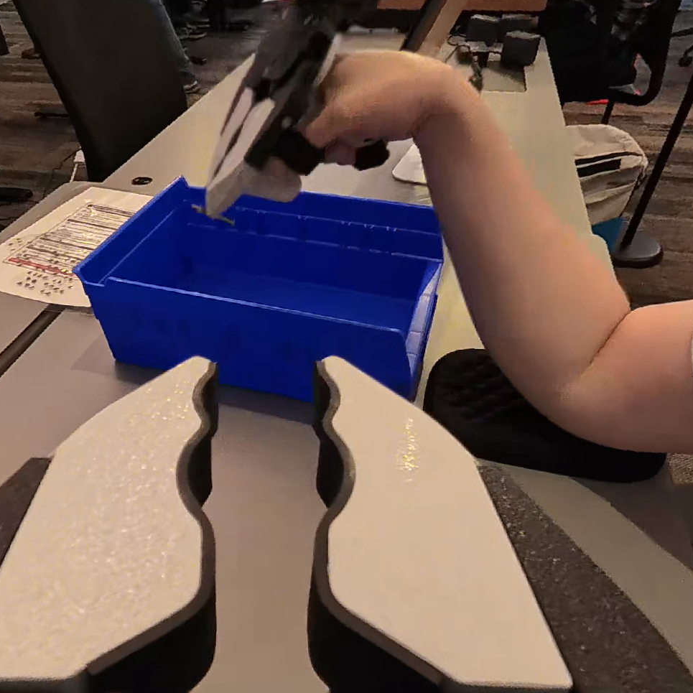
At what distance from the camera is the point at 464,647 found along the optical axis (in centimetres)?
6.6

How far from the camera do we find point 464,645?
6.6 centimetres

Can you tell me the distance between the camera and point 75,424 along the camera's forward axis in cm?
46.5

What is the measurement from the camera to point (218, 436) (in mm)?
466

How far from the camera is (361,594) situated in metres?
0.071

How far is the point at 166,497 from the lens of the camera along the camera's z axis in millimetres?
82

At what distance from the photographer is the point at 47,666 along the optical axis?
2.21 inches
